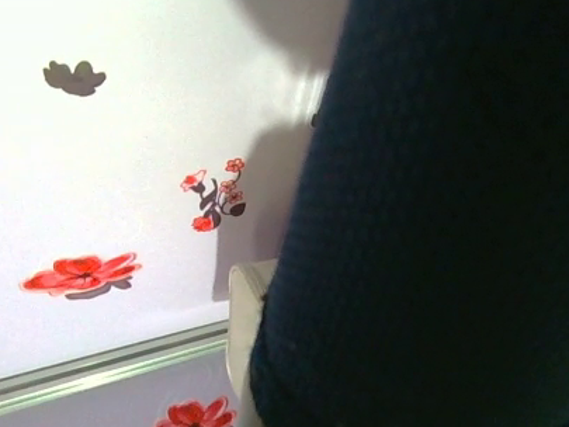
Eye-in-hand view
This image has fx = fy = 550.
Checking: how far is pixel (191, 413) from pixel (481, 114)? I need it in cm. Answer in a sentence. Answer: A string stretched from pixel (191, 413) to pixel (481, 114) would measure 79.7 centimeters.
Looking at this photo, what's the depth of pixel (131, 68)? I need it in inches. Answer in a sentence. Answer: From the lens, pixel (131, 68) is about 17.7 inches away.
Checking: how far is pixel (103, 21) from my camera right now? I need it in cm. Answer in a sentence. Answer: Pixel (103, 21) is at a depth of 41.4 centimeters.
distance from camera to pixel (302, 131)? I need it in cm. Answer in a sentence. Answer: Looking through the camera, pixel (302, 131) is about 57.1 centimeters away.
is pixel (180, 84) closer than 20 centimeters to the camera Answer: no
